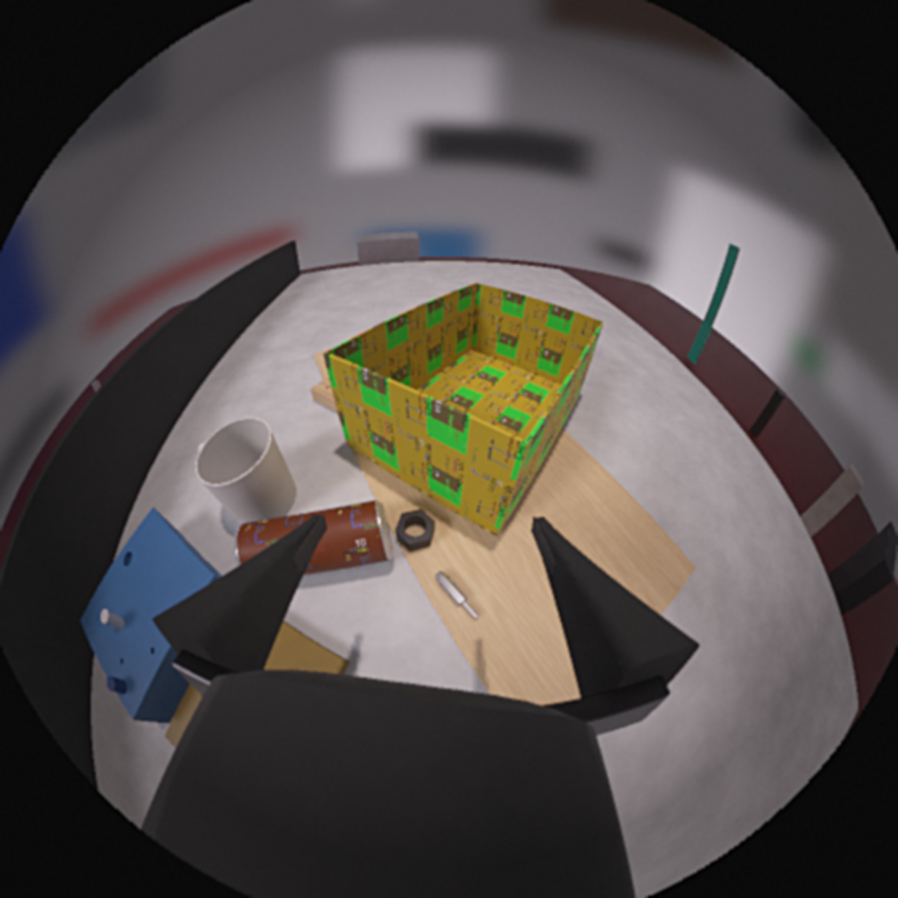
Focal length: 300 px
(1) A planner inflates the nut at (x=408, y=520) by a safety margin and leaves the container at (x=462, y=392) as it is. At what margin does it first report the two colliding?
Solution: 0.9 inches.
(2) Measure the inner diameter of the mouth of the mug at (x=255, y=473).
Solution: 3.3 inches.
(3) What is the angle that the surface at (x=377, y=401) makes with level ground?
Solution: 90°.
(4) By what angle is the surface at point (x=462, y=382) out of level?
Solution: 0°.
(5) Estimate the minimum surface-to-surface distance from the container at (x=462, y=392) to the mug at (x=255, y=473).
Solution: 2.9 inches.
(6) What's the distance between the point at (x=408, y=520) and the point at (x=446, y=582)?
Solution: 2.7 inches.
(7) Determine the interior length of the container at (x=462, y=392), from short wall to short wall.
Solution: 10.8 inches.
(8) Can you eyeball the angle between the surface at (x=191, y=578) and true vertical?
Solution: 90°.
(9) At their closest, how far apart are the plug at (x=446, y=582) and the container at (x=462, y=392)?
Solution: 2.3 inches.
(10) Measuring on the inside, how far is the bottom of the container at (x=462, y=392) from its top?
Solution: 4.8 inches.
